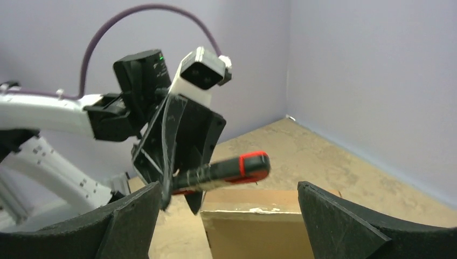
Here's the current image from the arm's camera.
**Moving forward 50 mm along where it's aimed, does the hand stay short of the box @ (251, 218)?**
yes

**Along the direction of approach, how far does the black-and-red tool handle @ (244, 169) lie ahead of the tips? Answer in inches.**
0.9 in

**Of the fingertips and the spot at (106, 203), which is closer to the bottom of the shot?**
the spot at (106, 203)

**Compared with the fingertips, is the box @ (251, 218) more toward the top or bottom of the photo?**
bottom

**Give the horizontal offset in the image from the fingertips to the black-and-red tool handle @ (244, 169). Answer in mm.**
right 11 mm

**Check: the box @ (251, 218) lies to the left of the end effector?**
no

